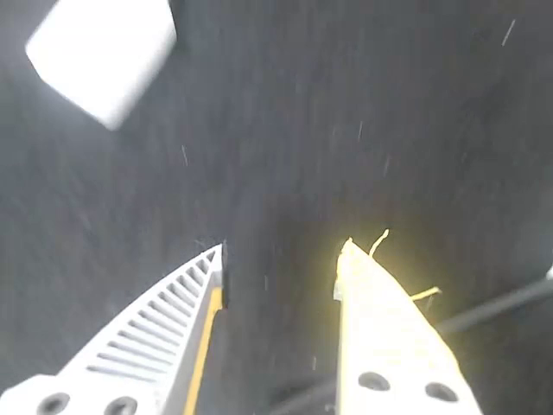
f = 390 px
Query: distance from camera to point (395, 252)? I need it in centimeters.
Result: 15.9 centimeters.
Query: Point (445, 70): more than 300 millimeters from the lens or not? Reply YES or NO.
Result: NO.
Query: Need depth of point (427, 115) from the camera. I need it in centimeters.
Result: 16.5 centimeters.
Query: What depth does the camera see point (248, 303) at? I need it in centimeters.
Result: 15.8 centimeters.
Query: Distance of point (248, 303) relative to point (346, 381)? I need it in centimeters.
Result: 8.7 centimeters.
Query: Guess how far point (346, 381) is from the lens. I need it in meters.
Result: 0.073 meters.
